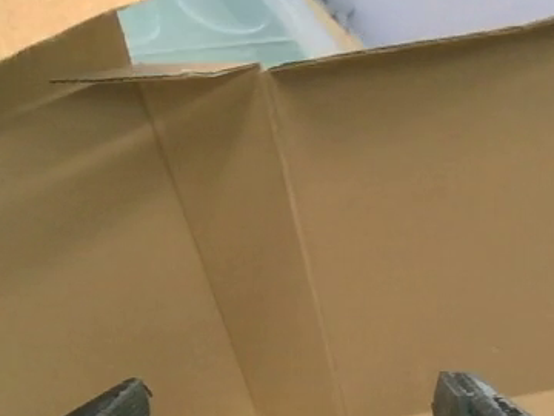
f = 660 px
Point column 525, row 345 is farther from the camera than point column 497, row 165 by 3 inches.
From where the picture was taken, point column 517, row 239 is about 13 inches away.
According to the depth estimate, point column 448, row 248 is 13 inches from the camera.
